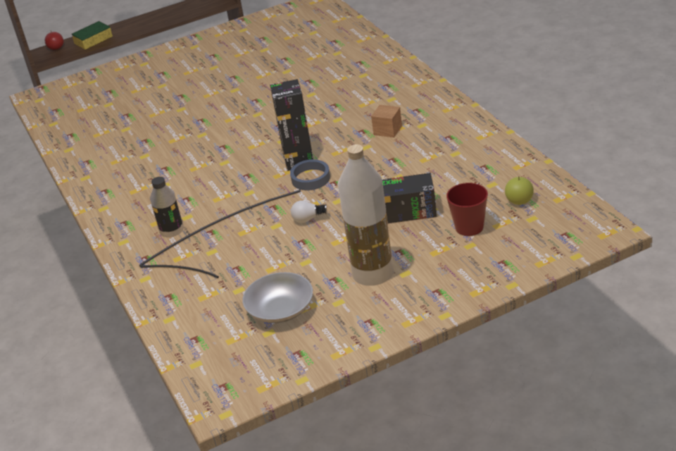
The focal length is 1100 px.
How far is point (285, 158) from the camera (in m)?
2.628
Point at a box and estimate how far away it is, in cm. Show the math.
Pixel: (291, 122)
Opposite edges: (284, 82), (299, 162)
Span in pixels = √((299 − 284)² + (162 − 82)²) = 81 px
Real span ≈ 19.8 cm
Depth = focal length × real span / span in pixels = 1100 × 19.8 / 81 = 268.9 cm
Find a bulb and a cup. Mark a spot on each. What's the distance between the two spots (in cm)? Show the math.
Bulb: at (307, 211), depth ≈ 244.7 cm
Cup: at (467, 207), depth ≈ 229.9 cm
Offset in the image plane ≈ 34.0 cm
Depth offset = 244.7 − 229.9 = 14.8 cm
Distance = √(offset in the image plane² + depth offset²) = √(34.0² + 14.8²) = 37.1 cm
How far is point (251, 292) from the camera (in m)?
2.266
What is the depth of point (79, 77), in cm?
317.0
